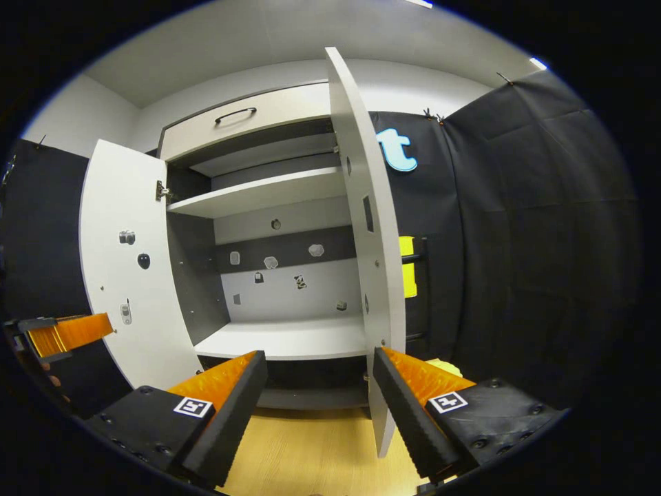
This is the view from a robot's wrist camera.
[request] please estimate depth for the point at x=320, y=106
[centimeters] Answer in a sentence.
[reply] The point at x=320, y=106 is at a depth of 41.1 cm.
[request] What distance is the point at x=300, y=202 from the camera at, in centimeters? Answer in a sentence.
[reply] The point at x=300, y=202 appears at a camera distance of 62.2 cm.
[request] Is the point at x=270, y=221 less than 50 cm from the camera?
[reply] no
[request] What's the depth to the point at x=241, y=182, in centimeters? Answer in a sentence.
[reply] Along the camera's viewing axis, the point at x=241, y=182 is 64.4 cm out.
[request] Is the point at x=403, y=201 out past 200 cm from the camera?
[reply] no
